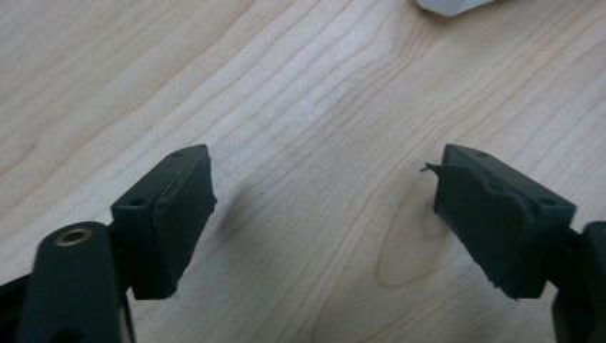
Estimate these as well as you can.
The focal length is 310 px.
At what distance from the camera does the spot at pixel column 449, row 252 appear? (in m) 0.099 m
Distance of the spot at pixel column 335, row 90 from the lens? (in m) 0.119 m
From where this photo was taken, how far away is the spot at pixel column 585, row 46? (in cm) 11.6 cm
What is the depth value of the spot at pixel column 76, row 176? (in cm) 11.8 cm
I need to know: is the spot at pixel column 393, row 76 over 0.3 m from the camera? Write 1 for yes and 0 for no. 0
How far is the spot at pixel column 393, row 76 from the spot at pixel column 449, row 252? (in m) 0.067 m
